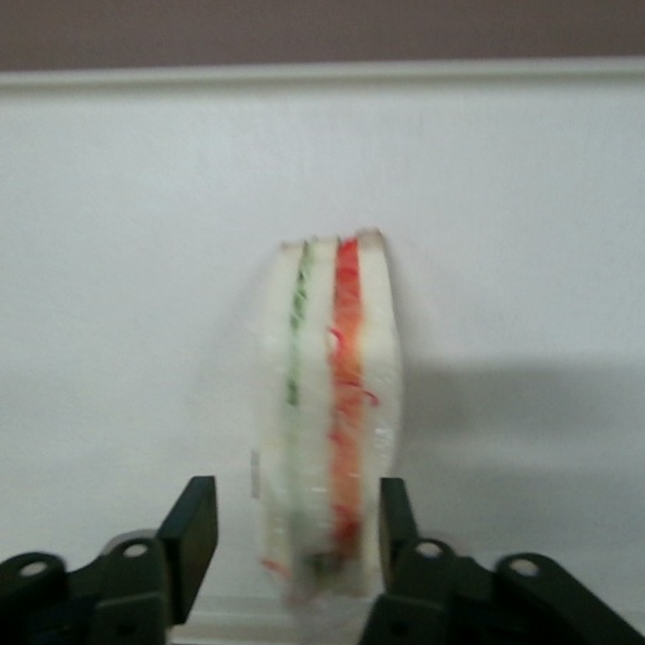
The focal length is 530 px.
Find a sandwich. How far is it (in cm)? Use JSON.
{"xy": [323, 407], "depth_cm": 18.7}
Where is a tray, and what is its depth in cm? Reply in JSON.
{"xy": [582, 200], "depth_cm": 23.3}
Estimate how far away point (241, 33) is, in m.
0.234
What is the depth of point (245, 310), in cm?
24.7
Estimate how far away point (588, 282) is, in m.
0.237
